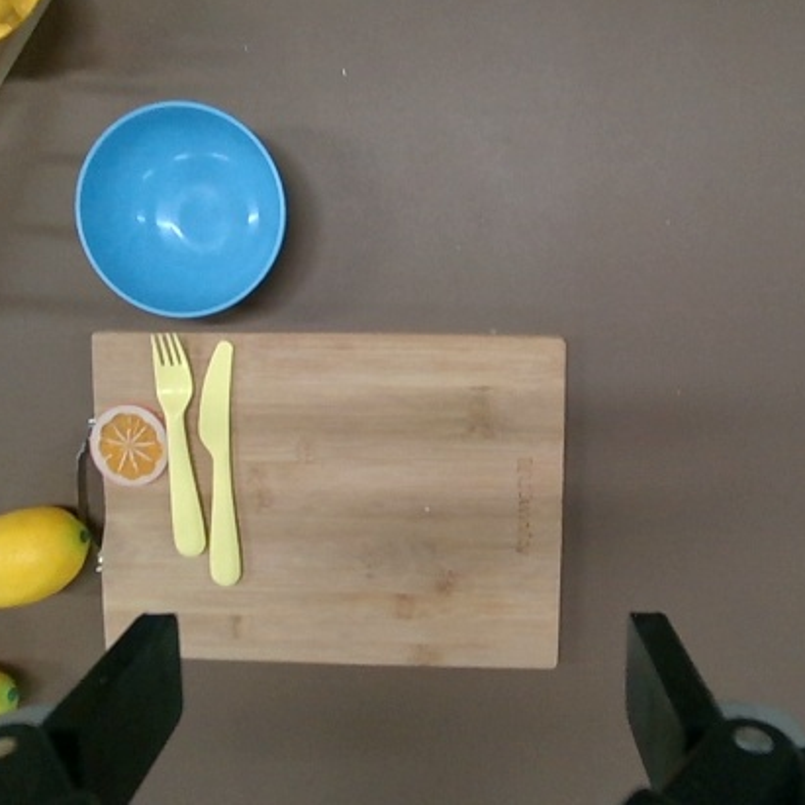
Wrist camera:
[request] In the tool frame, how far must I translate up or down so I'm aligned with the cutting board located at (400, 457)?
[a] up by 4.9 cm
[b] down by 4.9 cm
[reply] [b] down by 4.9 cm
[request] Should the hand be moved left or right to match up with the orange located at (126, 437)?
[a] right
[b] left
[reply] [b] left
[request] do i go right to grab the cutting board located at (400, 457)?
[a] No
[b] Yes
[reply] [a] No
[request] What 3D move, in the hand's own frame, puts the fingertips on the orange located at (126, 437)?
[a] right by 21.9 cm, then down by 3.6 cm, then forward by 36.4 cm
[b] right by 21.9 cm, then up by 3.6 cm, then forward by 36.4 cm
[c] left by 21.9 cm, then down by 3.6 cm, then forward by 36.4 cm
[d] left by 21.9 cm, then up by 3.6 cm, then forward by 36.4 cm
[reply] [c] left by 21.9 cm, then down by 3.6 cm, then forward by 36.4 cm
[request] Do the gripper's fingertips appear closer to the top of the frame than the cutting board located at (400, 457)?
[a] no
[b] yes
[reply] [a] no
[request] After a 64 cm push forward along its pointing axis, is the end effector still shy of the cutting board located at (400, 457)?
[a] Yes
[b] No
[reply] [b] No
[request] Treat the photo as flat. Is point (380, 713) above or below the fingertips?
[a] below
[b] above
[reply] [a] below
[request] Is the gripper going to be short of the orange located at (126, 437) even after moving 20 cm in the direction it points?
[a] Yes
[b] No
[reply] [a] Yes
